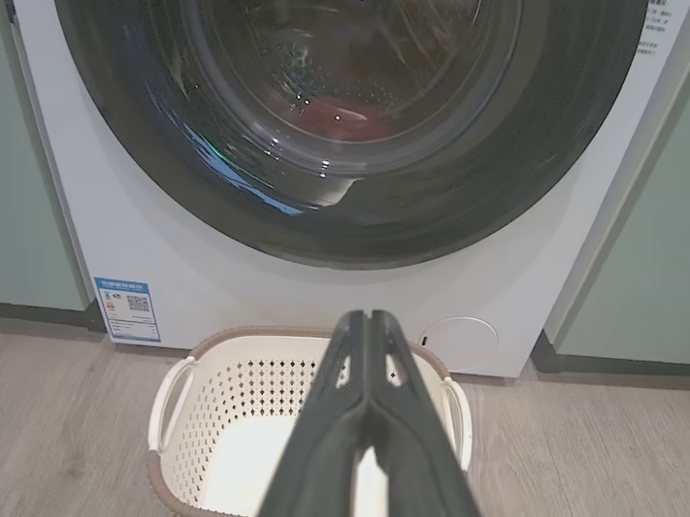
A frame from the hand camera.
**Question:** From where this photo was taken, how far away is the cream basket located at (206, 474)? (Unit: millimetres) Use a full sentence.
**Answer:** Seen from the camera, the cream basket located at (206, 474) lies at a depth of 566 millimetres.

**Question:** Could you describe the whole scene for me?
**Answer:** A white front-loading washing machine with a big dark round door stands between pale green panels, and something reddish shows through the glass. A cream laundry basket with a brownish rim and no laundry visible in it sits on the greyish wood-look floor in front. Dark gripper fingers reach in from the bottom of the view, over the basket.

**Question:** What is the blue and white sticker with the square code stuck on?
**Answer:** the front of the washing machine

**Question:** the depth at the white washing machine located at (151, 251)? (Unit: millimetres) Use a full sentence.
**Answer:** In camera coordinates, the white washing machine located at (151, 251) has a depth of 596 millimetres.

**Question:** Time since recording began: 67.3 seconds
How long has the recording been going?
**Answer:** The recording has been going for 67.3 seconds.

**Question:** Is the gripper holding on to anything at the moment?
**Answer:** No, its fingers are together and don't appear to be holding anything.

